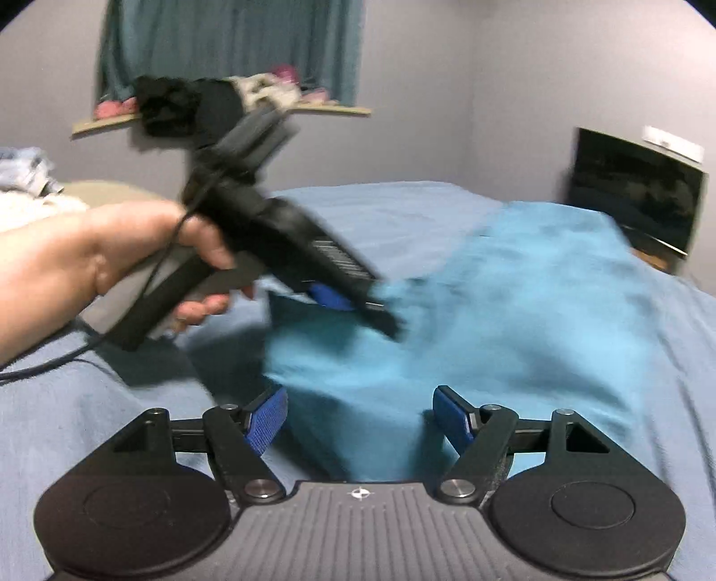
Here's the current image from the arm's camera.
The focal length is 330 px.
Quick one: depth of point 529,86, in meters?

1.639 meters

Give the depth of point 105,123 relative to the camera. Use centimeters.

119.8 centimeters

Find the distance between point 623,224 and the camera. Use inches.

52.2 inches

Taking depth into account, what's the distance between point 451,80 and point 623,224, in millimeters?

1638 millimeters

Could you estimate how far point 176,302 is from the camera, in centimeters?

19.4 centimeters

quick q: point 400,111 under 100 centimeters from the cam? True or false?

false

